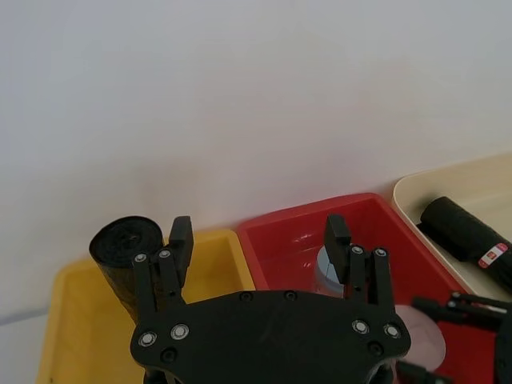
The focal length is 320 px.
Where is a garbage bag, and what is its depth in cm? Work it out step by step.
Pixel: (466, 235)
Endpoints: (460, 261), (486, 225)
Size in the image = √((486 - 460)² + (261 - 225)²) = 44 px
Real size ≈ 5.3 cm
Depth = focal length × real size / size in the image = 320 × 5.3 / 44 = 38.5 cm
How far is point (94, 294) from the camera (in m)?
0.336
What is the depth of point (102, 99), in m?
0.234
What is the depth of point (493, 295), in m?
0.358
